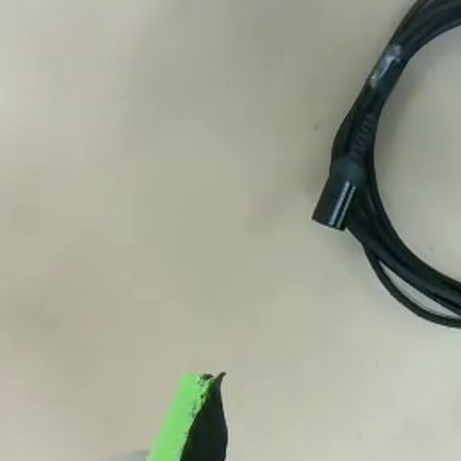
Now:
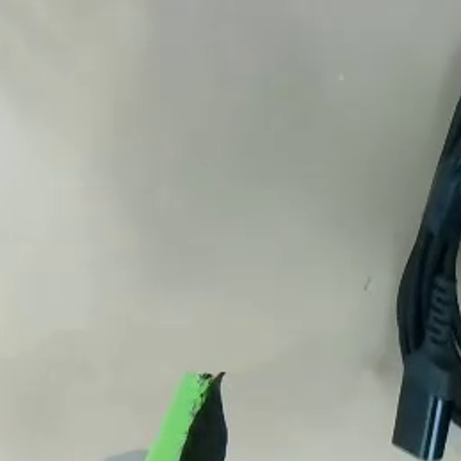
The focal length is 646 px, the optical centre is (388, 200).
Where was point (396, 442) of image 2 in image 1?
[313, 217]
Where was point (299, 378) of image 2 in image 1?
[254, 183]
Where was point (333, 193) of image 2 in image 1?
[313, 59]
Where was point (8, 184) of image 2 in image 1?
[94, 8]
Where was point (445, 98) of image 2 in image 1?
[395, 19]
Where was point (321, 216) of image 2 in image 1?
[301, 72]
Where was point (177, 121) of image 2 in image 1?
out of view
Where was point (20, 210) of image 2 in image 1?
[96, 27]
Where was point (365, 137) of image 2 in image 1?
[342, 30]
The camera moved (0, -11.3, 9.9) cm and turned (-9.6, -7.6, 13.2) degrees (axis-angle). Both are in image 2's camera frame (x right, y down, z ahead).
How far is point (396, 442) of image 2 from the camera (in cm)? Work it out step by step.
Same point in image 1: (313, 217)
Lens distortion: too large to triangulate
Depth by eye ≈ 19.3 cm
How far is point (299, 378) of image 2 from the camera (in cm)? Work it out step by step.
Same point in image 1: (254, 183)
Lens distortion: too large to triangulate
Depth by eye ≈ 21.8 cm
